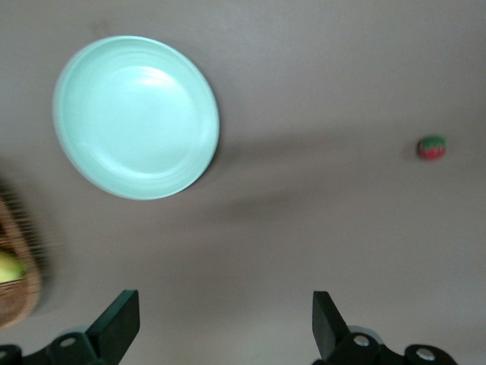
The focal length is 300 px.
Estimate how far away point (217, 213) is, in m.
0.426
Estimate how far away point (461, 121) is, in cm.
38.6
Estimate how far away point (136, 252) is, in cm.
44.6
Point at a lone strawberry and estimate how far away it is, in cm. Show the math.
Position in the image: (431, 147)
Opposite edges: (431, 135), (431, 160)
Size in the image = 160 − 135 = 25 px
True size ≈ 3.3 cm
Distance = focal length × true size / size in the image = 300 × 3.3 / 25 = 39.6 cm
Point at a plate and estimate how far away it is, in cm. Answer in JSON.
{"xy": [136, 119], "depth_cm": 38.0}
